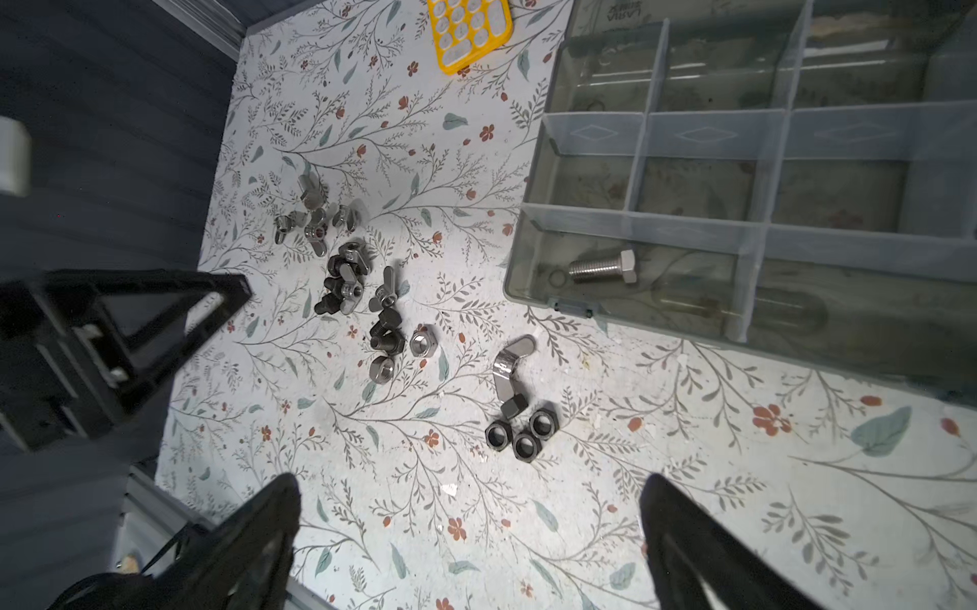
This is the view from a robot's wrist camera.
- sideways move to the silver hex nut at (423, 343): 4.4 cm to the left.
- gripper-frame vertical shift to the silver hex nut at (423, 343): 10.4 cm down.
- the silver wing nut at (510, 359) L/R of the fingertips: Right.
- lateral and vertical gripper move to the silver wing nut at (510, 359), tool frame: 3.6 cm to the right / 8.5 cm down.
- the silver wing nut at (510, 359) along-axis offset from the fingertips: 17.3 cm.
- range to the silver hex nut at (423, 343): 34.0 cm.
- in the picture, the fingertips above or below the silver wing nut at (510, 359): Below.
